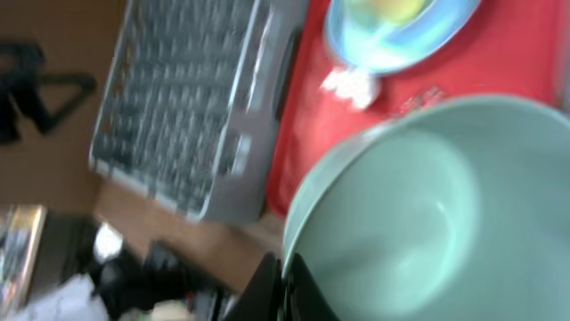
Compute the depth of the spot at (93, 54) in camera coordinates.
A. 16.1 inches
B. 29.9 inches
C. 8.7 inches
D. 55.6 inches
B
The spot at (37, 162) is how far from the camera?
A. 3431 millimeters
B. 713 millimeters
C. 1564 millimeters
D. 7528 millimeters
B
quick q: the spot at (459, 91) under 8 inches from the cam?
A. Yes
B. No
B
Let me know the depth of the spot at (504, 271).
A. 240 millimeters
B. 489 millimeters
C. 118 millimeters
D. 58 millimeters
C
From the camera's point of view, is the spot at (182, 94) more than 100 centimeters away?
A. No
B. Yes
A
